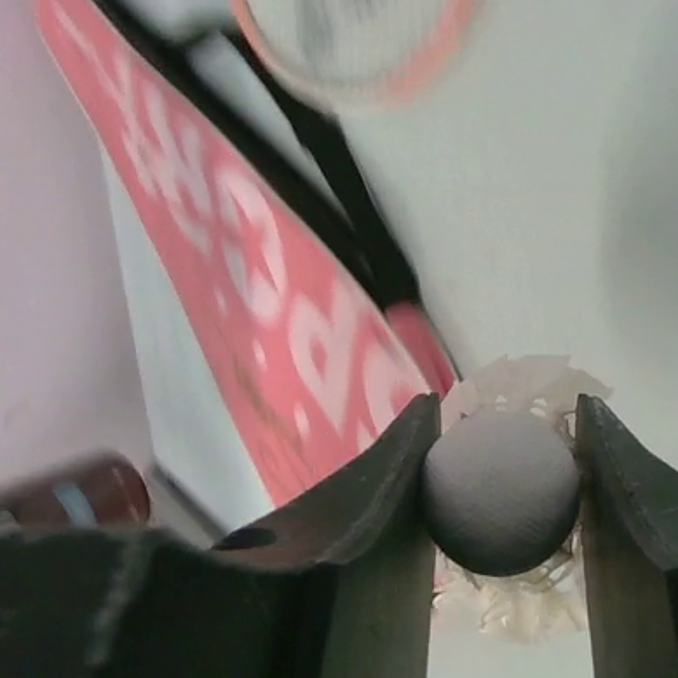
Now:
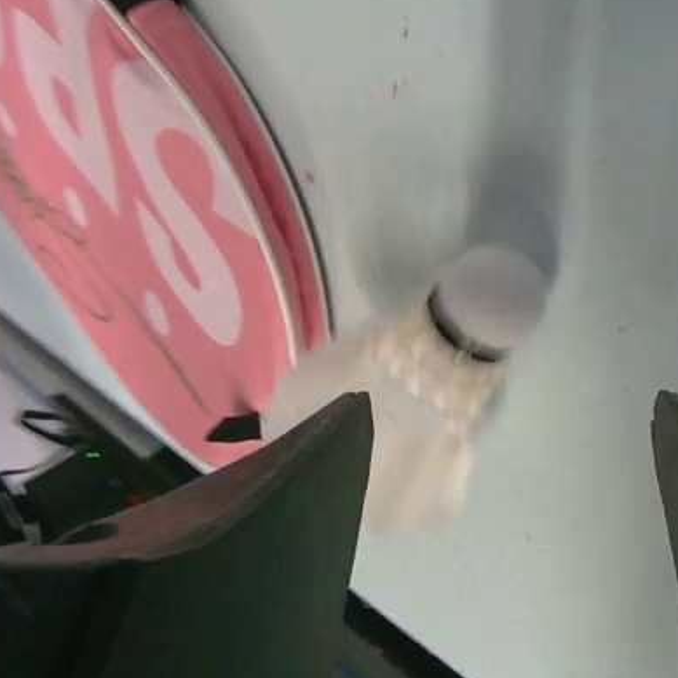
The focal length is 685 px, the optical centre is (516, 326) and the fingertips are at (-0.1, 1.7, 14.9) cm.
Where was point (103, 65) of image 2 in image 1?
[363, 343]
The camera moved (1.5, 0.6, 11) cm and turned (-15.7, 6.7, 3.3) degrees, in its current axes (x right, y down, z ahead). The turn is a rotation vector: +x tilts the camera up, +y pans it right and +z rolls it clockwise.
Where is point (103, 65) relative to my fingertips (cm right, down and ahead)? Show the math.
Same point in image 1: (363, 343)
Lens distortion: small
Without the rotation = (363, 343) rotated by (15.7, -6.7, -3.3) degrees = (265, 161)
Shift in x = 265 - 103 = 162 px
Pixels from centre = 265 - 516 = -251 px
Depth = (focal length * move right - pixels from centre * move ahead) / shift = (685 * 1.5 - (-251) * 11) / 162 = (1027.5 - (-2761)) / 162 = 3788.5 / 162 = 23.4 cm
Right of the camera: about -14.3 cm
Down from the camera: about -9.1 cm
Offset = (right, down, depth) - fingertips = (-14.3, -9.1, 23.4) - (-0.1, 1.7, 14.9) = (-14.2, -10.8, 8.5) cm
Between the fingers? no
